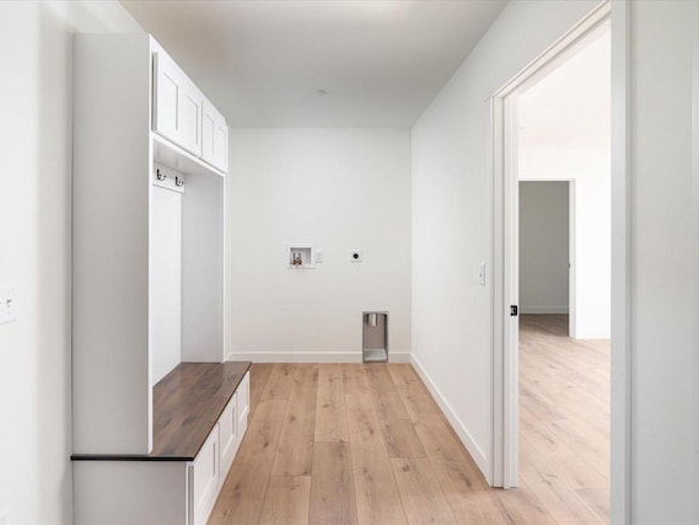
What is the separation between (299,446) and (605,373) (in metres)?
3.36

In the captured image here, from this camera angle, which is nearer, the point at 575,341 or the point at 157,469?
the point at 157,469

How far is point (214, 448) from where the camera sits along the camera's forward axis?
2.16m

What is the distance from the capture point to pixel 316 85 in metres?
3.37

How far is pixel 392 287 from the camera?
4.75 meters

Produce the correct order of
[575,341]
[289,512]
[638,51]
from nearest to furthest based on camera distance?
[638,51] < [289,512] < [575,341]

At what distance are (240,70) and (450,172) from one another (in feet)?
5.58

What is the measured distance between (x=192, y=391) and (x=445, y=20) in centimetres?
255

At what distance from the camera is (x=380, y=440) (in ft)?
9.34

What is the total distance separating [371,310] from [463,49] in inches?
110

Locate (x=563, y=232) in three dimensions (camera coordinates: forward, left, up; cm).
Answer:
(832, -416, 57)

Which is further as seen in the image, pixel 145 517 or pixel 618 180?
pixel 145 517

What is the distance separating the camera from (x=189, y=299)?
3.03 metres

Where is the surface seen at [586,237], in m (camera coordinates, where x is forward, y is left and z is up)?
(5.93, -3.29, 0.34)

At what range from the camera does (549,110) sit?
13.8ft

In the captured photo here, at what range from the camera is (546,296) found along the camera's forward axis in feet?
27.4

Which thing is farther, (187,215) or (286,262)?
(286,262)

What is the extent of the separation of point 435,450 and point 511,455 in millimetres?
546

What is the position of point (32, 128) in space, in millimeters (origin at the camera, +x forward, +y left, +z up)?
(1565, 1158, 489)

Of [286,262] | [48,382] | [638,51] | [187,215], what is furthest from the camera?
[286,262]

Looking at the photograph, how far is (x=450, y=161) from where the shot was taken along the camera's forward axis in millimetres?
3212

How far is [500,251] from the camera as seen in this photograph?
2319 millimetres

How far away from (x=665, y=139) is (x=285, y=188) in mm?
3888
